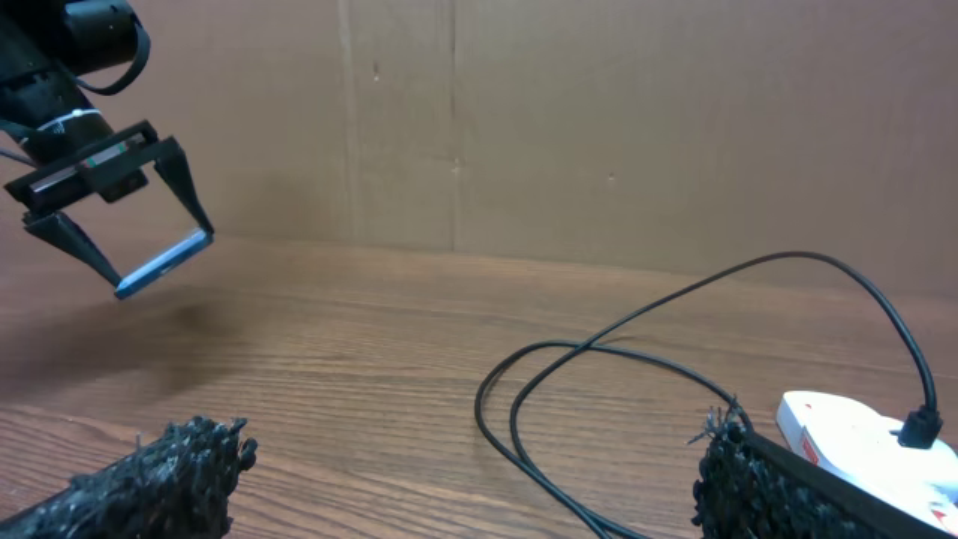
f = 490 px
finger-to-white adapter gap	29cm
